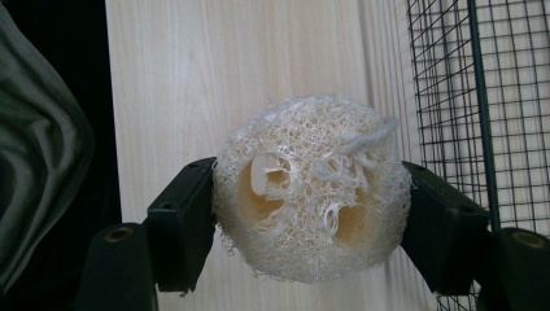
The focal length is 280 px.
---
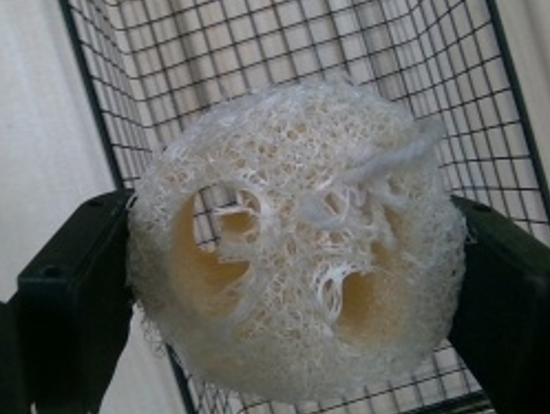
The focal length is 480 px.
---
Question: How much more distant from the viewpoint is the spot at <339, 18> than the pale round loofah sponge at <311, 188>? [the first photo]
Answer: Approximately 15.7 centimetres.

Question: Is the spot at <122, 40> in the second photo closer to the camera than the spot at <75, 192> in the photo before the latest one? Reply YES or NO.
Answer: YES.

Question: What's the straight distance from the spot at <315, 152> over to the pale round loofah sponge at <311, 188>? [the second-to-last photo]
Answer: Approximately 0.9 centimetres.

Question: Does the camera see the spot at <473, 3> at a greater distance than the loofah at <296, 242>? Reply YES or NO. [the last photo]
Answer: YES.

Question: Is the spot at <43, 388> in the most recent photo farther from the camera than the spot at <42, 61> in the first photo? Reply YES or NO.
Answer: NO.

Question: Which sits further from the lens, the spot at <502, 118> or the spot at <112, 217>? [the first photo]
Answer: The spot at <112, 217>.

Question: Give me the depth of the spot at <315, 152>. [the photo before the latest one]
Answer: Approximately 6.8 centimetres.

